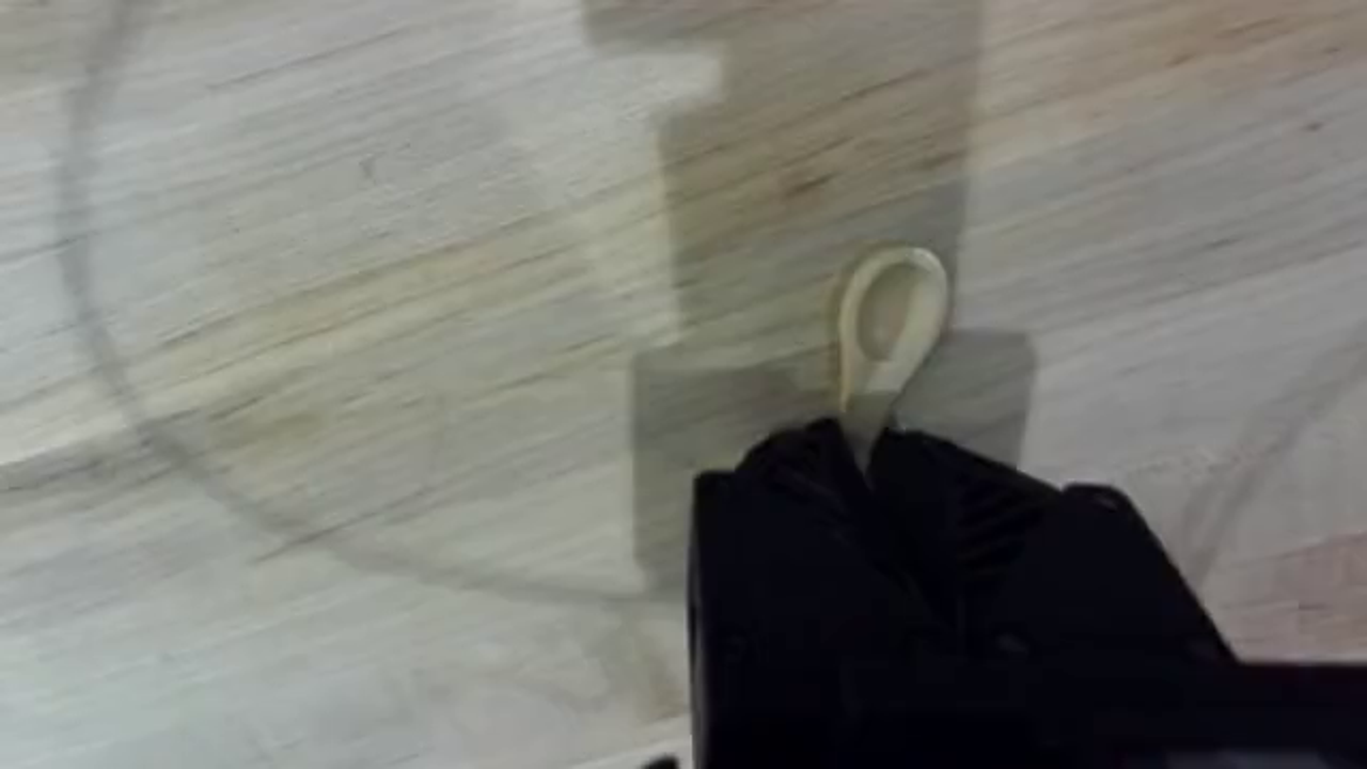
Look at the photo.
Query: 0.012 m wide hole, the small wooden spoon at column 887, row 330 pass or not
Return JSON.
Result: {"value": false}
